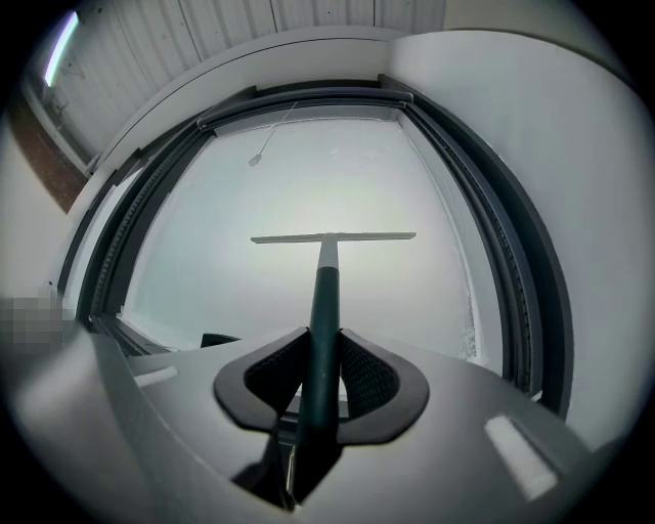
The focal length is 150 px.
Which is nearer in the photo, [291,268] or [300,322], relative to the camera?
[300,322]

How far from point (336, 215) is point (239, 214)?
18.3 centimetres

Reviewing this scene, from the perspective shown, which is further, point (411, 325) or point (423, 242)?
point (423, 242)

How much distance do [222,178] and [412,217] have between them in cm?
44.9

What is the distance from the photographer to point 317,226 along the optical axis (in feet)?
0.797

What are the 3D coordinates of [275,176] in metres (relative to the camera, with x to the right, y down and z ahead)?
(-0.118, -0.181, 0.304)

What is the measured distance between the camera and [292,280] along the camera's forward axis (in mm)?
208

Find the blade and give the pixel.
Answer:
[334, 237]

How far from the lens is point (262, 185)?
0.295 m

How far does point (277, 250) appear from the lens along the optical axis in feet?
0.751

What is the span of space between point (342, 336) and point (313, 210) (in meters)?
0.212

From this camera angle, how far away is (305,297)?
0.653 ft

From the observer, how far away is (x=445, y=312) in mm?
180

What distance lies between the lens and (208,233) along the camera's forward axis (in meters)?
0.252

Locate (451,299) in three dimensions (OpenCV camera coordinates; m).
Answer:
(0.178, 0.059, 0.187)

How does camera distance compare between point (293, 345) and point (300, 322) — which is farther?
point (300, 322)

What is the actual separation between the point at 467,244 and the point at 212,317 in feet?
1.353

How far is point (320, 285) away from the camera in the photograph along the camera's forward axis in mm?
120
